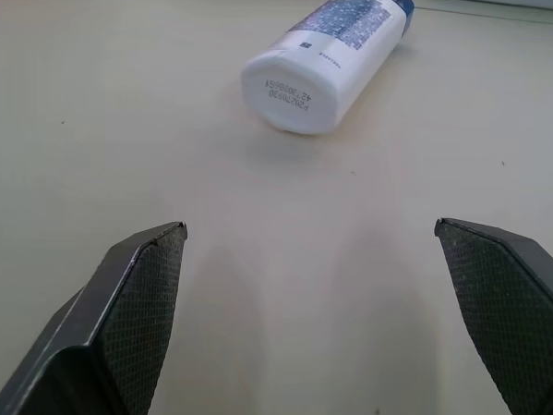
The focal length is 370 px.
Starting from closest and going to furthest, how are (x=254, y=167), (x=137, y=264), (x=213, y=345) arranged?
(x=137, y=264)
(x=213, y=345)
(x=254, y=167)

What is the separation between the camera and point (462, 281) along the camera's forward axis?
87 mm

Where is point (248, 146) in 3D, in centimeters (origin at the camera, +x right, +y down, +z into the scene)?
(-1.2, -2.7, 16.1)

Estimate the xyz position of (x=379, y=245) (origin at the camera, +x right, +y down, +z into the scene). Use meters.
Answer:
(0.035, 0.013, 0.122)

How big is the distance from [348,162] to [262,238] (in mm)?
55

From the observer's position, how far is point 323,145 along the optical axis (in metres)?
0.16

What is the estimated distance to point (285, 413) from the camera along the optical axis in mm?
91

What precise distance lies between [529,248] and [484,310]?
1.6 centimetres

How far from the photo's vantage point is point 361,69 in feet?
0.54

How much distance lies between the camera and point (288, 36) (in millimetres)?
162

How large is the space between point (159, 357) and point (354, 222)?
8.1 cm

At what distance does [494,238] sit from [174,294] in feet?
0.24

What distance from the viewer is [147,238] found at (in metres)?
0.08

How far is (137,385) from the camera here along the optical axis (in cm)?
6.5

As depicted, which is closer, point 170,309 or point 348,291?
point 170,309

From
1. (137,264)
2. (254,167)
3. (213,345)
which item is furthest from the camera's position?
(254,167)

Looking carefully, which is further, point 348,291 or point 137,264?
point 348,291

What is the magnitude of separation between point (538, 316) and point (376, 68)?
0.494 feet

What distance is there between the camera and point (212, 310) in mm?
106

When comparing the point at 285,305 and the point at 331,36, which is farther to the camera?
the point at 331,36

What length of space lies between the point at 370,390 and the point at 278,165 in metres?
0.09

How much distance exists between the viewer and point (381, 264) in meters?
0.12

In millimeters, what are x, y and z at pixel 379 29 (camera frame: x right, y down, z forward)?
(52, -90, 184)
